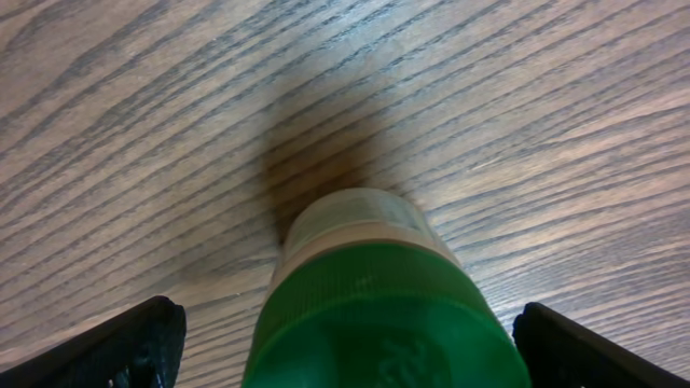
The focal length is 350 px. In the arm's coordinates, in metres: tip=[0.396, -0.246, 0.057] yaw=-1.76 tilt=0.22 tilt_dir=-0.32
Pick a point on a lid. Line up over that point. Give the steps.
Lid: at (377, 313)
Where the gripper would land: (340, 238)
Error right in the image ≈ 0.006 m
Error up in the image ≈ 0.016 m (measured in the arm's xy plane; from this camera angle, the point appears below the landing spot)
Image right, in the arm's axes = (cos(yaw), sin(yaw)) = (cos(-1.76), sin(-1.76)) = (-0.188, -0.982)
Image up, in the arm's axes = (-sin(yaw), cos(yaw)) = (0.982, -0.188)
Move = error right * image right + error up * image up = 0.006 * (-0.188, -0.982) + 0.016 * (0.982, -0.188) = (0.015, -0.009) m
Target = tip + move = (0.396, -0.246) + (0.015, -0.009) = (0.411, -0.255) m
Distance to move = sqrt(0.015^2 + (-0.009)^2) = 0.017 m
Lined up before the move (within 0.02 m)? 0.017 < 0.02, so yes
